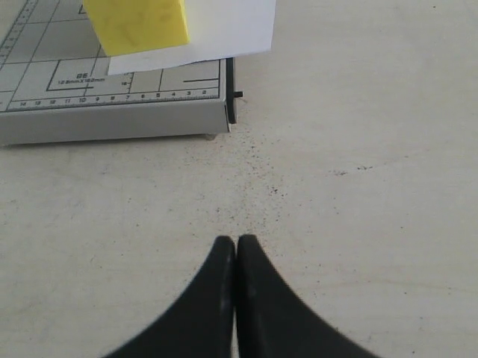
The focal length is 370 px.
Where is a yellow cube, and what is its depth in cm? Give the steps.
Location: (128, 26)
Endpoints: (93, 27), (187, 27)
Size in pixels = 187 − 93 = 94 px
True size ≈ 6.1 cm
Distance = focal length × true size ÷ size in pixels = 370 × 6.1 ÷ 94 = 24.0 cm
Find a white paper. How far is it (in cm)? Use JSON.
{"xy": [226, 27], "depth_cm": 27.7}
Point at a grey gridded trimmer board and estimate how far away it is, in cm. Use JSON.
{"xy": [58, 96], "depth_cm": 24.6}
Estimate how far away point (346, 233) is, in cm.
21.2
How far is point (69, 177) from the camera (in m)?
0.254
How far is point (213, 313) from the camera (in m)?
0.073
